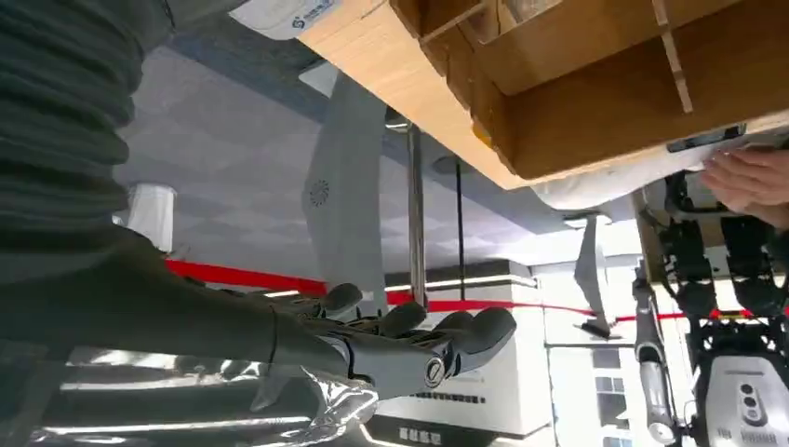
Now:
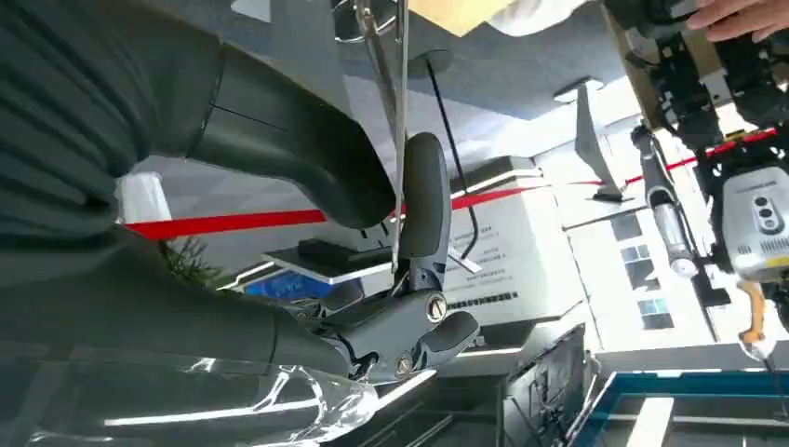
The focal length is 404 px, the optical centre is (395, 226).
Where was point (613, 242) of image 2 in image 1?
[590, 368]
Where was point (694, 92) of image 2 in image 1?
[697, 264]
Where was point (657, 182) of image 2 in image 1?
[648, 338]
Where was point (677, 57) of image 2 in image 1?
[686, 227]
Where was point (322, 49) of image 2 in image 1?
[369, 136]
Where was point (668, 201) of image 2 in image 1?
[656, 360]
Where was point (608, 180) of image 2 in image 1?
[599, 312]
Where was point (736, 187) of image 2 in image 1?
[724, 367]
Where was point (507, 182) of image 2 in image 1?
[502, 285]
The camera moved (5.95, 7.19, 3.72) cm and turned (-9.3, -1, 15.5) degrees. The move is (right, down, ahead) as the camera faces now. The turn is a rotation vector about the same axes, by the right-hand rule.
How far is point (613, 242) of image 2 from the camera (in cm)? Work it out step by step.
Same point in image 1: (590, 368)
Lens distortion: small
Corrected for the turn = (590, 368) rotated by (9.3, 1, -15.5) degrees = (614, 244)
Disparity in y = 244 − 242 = 2 px, too small to triangulate
Depth ≈ 549.5 cm
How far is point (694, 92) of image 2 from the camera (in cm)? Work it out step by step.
Same point in image 1: (697, 264)
Lens distortion: small
Corrected for the turn = (697, 264) rotated by (9.3, 1, -15.5) degrees = (703, 114)
Disparity in y = 114 − 92 = 22 px
Pixels from centre = 114 − 226 = -112 px
Depth = (focal length × move down − pixels from centre × move ahead) ÷ disparity = (404 × 7.19 − (-112) × 3.72) ÷ 22 = (2904.76 − (-416.64)) ÷ 22 = 3321.4 ÷ 22 = 151.0 cm
